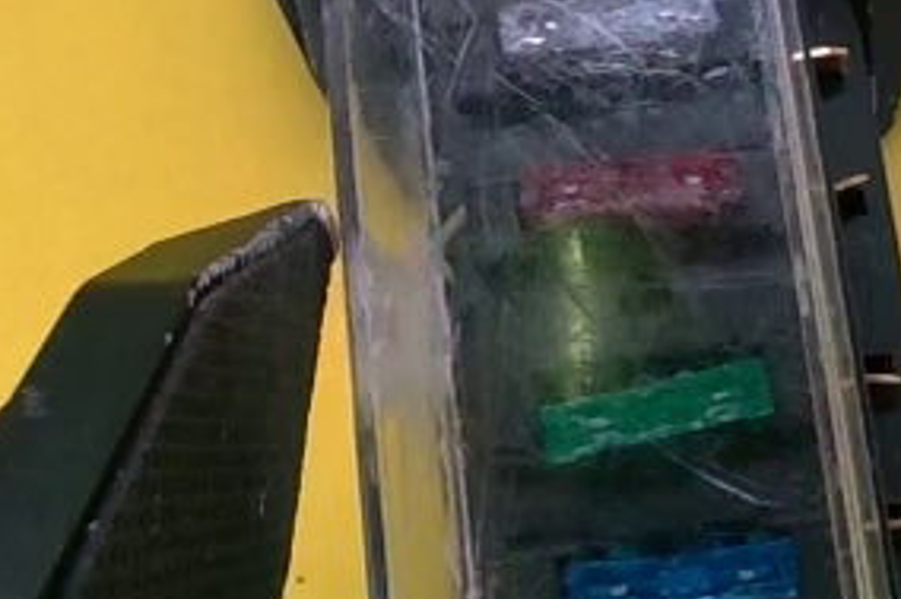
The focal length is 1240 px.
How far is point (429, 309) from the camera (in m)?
0.11
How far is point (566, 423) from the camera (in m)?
0.10
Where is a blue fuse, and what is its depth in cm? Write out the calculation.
Pixel: (743, 575)
Edge pixels: (565, 595), (798, 569)
Apparent size = √((798 − 565)² + (595 − 569)²) = 234 px
Real size ≈ 2.0 cm
Distance = focal length × real size ÷ apparent size = 1240 × 2.0 ÷ 234 = 10.6 cm
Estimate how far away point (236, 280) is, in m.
0.08
